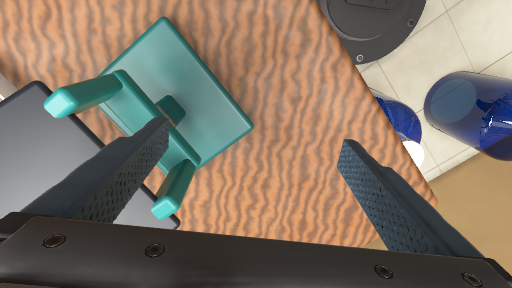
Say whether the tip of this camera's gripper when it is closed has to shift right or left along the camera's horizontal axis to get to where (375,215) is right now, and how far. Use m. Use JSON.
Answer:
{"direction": "right", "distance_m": 0.064}

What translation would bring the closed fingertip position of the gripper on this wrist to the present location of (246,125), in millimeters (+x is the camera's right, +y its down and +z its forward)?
(-13, -24, 167)

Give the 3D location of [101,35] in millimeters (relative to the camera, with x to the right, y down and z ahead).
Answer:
(-193, -135, 346)

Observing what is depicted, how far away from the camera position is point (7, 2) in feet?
1.090

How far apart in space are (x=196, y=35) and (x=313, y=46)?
148mm

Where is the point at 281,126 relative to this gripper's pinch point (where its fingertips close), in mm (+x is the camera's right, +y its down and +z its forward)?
(36, -24, 184)

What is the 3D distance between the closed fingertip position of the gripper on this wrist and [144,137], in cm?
8.0

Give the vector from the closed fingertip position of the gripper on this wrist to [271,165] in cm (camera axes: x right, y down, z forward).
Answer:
(2.3, 3.3, 20.6)

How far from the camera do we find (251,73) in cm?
36.5

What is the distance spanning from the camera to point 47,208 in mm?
93

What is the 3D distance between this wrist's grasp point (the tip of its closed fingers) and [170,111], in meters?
0.156

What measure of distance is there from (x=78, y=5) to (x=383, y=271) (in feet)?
1.350

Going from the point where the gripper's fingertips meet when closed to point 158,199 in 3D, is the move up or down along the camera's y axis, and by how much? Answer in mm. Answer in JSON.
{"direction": "down", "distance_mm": 48}

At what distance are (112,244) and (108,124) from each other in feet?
1.206

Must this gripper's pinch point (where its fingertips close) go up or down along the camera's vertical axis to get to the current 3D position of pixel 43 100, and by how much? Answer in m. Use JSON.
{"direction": "up", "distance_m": 0.031}

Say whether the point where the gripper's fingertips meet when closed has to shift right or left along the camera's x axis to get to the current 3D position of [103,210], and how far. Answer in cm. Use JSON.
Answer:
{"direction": "left", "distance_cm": 6.3}

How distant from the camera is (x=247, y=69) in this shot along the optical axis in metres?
0.363

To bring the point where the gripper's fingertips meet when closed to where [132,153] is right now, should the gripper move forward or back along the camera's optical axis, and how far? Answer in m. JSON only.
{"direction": "back", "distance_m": 0.068}

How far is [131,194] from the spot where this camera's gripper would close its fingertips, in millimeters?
95

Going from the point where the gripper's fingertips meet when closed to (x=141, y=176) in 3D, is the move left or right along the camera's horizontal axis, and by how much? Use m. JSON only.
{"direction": "left", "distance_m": 0.064}
